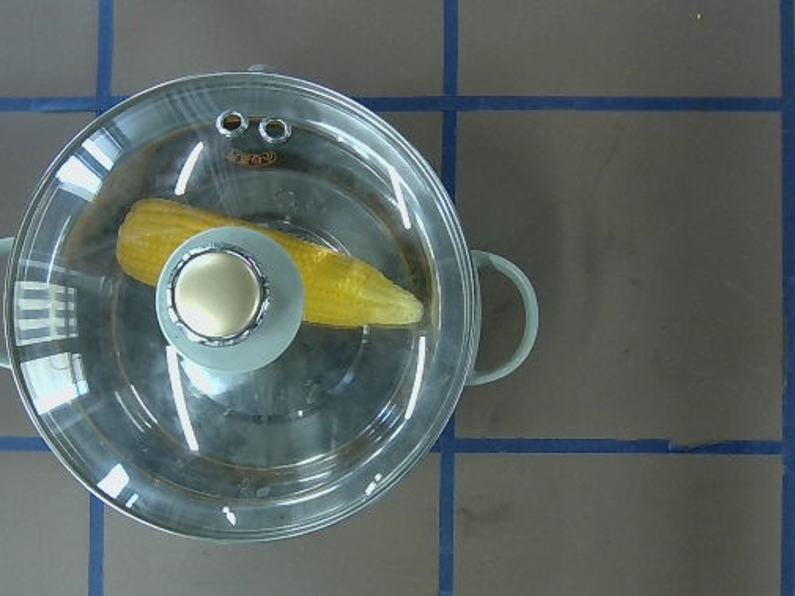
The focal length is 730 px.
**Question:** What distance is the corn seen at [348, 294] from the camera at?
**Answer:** 419 mm.

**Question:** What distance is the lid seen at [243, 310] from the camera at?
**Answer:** 314 mm.

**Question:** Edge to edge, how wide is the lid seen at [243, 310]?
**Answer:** 244 mm.

